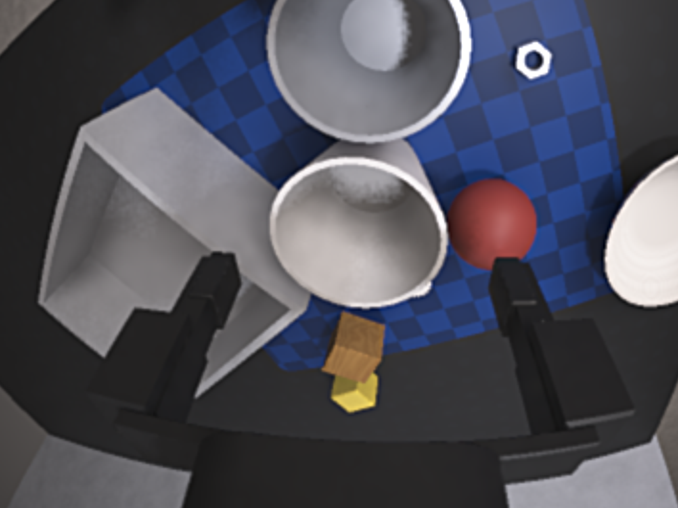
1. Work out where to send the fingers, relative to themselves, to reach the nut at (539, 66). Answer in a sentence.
The end effector reaches the nut at (539, 66) with its fingertips after moving 9.9 cm to the right, 6.5 cm up and 10.7 cm forward.
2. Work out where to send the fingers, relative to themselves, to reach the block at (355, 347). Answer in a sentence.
The end effector reaches the block at (355, 347) with its fingertips after moving 1.4 cm to the left, 14.7 cm down and 8.6 cm forward.
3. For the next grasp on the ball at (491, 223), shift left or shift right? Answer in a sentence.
Relative to the end effector, the ball at (491, 223) falls on the right.
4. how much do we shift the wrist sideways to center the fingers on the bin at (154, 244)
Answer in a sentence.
To line the gripper up with the bin at (154, 244), it needs to move 19.2 cm to the left.
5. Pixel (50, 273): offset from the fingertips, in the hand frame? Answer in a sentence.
The move that takes the tool tip to pixel (50, 273), in its own frame, is 25.9 cm to the left, 6.7 cm down and 6.1 cm forward.
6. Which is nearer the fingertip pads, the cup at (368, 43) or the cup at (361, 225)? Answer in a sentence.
Among the cup at (368, 43) and the cup at (361, 225), the end effector's fingertips are closer to the cup at (361, 225).
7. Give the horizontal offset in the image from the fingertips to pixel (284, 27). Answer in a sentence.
For the fingers to line up with pixel (284, 27), the hand should shift 3.3 cm to the left.
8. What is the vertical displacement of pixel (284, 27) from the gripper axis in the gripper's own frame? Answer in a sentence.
Aligning the fingers with pixel (284, 27), as seen in the wrist camera, takes a vertical move of 8.9 cm up.
